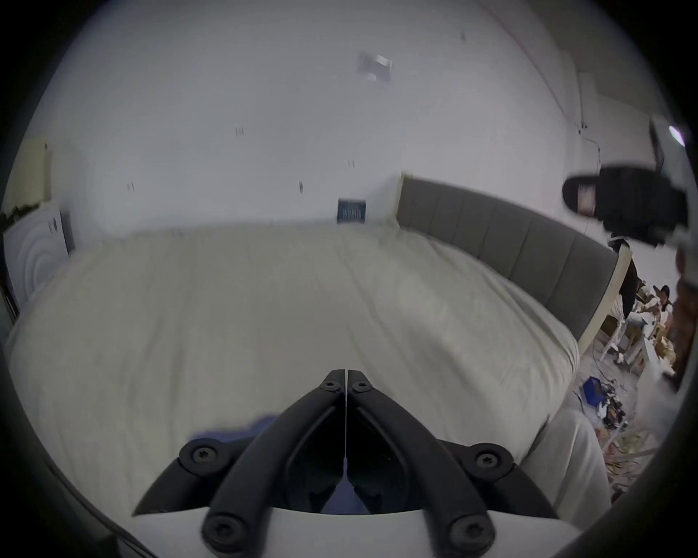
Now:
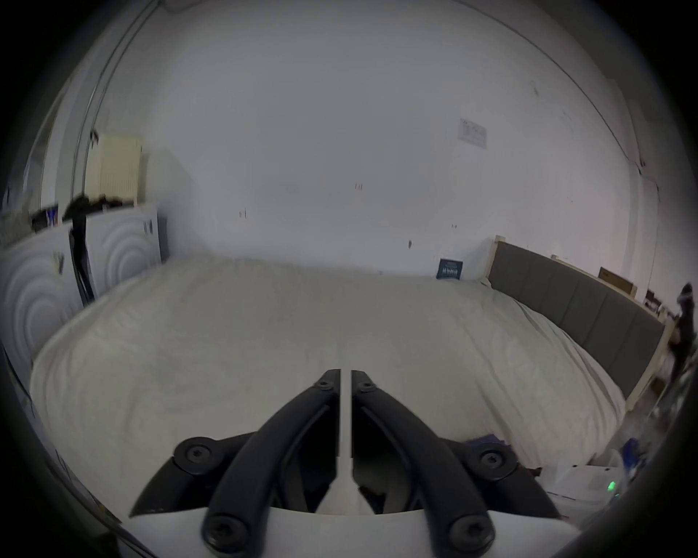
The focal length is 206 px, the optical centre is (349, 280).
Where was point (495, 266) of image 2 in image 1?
[402, 204]
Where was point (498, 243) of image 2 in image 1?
[405, 179]
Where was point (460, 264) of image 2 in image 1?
[363, 204]
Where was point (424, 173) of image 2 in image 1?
[313, 110]
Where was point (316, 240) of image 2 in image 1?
[200, 198]
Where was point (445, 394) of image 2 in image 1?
[292, 343]
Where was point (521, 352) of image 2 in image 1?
[422, 287]
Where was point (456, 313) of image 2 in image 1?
[342, 249]
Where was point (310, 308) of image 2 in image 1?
[171, 266]
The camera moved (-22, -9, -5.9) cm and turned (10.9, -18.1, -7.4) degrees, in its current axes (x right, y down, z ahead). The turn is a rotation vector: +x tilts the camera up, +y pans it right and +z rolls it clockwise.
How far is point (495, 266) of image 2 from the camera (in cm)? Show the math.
Match in image 1: (402, 204)
Lens distortion: too large to triangulate
Estimated depth ≈ 108.5 cm
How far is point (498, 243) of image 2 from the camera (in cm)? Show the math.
Match in image 1: (405, 179)
Lens distortion: too large to triangulate
Estimated depth ≈ 107.5 cm
